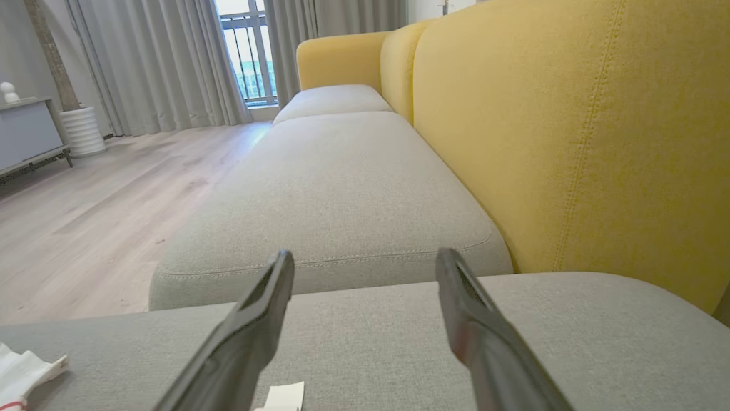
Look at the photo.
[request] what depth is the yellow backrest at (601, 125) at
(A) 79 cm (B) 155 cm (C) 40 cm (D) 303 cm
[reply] C
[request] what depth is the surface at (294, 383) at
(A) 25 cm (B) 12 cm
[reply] A
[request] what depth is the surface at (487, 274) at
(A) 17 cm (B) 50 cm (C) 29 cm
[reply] B
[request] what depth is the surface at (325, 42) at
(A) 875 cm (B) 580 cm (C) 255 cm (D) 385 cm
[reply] C
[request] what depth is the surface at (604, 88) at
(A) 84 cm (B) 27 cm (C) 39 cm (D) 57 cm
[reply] C
